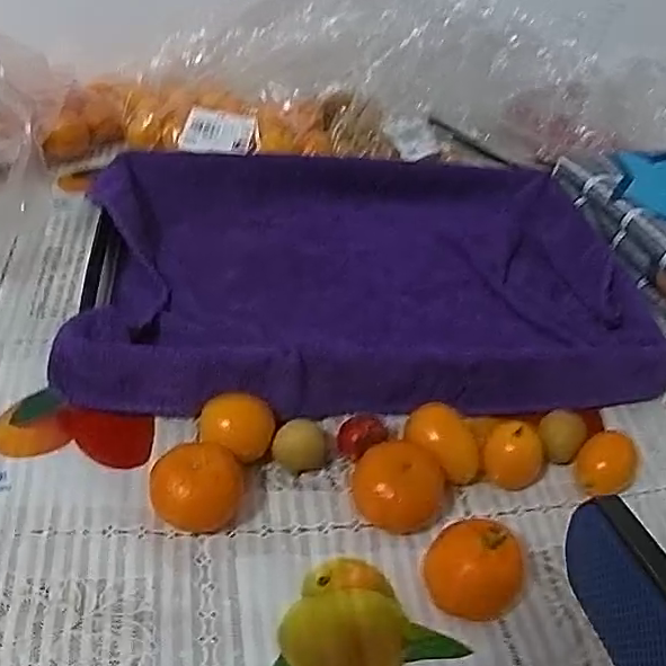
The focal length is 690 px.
Suppose the small red fruit at pixel (357,433) and the small orange at pixel (476,555) swapped positions. From the camera's view, which side of the small orange at pixel (476,555) would the small red fruit at pixel (357,433) sit on, right or left? -> right
To correct an aim that landed on the small orange at pixel (476,555) when the small red fruit at pixel (357,433) was the target, which way in the image should it move, right or left? -> left
With a gradient filter shading the upper part of the frame, which of the small orange at pixel (476,555) or the small red fruit at pixel (357,433) receives heavier shading? -> the small red fruit
